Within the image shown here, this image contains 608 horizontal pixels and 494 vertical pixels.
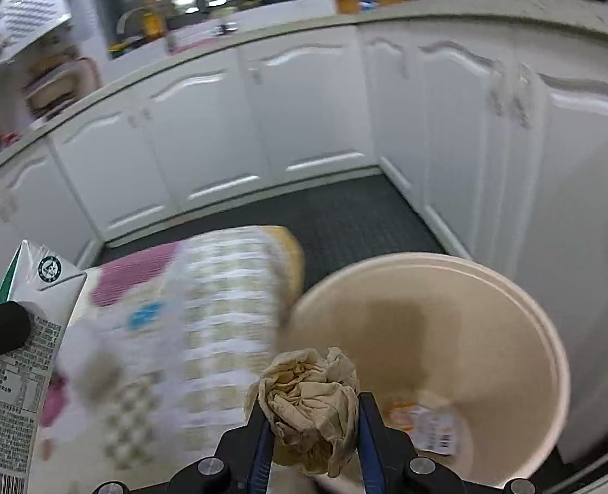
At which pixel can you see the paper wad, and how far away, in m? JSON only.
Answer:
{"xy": [314, 411], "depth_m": 0.090}

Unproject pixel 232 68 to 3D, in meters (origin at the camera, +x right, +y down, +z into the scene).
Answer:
(-0.271, -0.715, 1.165)

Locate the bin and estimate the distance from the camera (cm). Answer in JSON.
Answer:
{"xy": [512, 324], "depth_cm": 29.2}

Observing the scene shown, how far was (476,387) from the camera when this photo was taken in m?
0.374

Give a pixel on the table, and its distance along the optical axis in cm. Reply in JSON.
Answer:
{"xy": [224, 312], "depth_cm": 24.1}

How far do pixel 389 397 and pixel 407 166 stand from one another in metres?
0.878

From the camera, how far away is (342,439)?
0.089 metres

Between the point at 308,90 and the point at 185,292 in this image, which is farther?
the point at 308,90

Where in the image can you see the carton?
[19, 367]

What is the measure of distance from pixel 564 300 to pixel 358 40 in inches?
46.36

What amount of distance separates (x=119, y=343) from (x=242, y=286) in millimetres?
117

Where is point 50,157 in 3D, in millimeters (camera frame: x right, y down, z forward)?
(-1113, -474, 1156)

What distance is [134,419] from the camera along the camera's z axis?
7.15 inches

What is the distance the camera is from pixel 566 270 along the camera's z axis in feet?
1.374

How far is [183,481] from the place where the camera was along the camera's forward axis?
0.192 ft

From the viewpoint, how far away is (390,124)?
1159 millimetres

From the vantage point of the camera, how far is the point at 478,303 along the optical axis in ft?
1.078

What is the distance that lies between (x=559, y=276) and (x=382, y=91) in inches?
36.54

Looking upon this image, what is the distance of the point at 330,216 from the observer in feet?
4.254

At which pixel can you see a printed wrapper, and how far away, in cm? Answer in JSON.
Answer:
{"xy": [424, 418], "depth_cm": 40.2}

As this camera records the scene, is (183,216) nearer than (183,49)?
No

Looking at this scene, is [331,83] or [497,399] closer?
[497,399]
